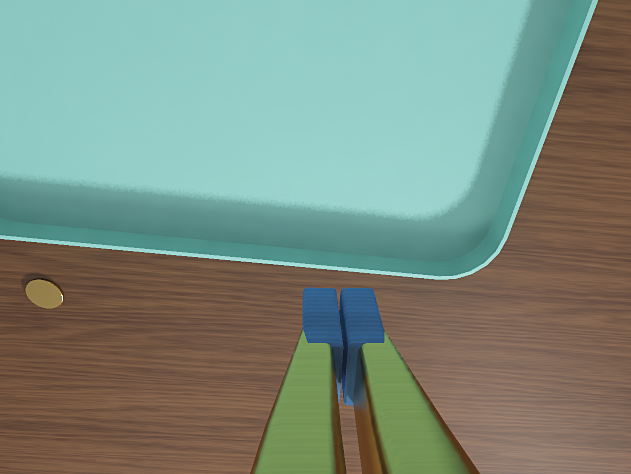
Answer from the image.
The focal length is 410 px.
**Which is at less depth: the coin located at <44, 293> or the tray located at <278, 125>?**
tray

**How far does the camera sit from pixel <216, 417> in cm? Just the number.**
28.2

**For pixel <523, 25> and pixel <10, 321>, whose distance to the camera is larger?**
pixel <10, 321>

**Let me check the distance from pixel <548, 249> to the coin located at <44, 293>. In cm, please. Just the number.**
27.9

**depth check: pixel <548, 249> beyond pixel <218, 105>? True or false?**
True.

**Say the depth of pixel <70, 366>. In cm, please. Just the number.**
25.8

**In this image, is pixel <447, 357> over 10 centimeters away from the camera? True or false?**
True.

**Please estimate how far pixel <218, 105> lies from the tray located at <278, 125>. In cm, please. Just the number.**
2.8

